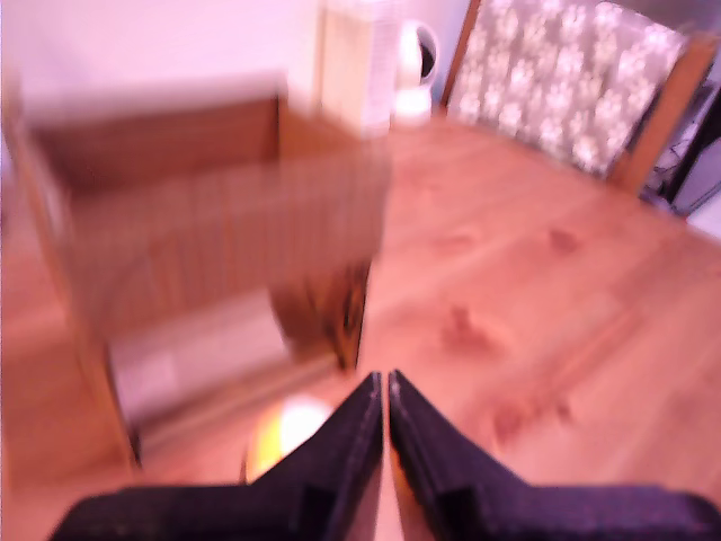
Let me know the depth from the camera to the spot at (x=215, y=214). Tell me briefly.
210 millimetres or so.

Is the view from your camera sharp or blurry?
Blurry, especially on the left

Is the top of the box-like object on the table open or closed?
Its top is open.

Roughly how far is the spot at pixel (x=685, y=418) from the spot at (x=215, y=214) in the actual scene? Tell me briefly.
They're about 345 millimetres apart.

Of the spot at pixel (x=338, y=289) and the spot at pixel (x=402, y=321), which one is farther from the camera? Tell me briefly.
The farther one is the spot at pixel (x=402, y=321).

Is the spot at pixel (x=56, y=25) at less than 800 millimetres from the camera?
Yes.

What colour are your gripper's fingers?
Black or very dark

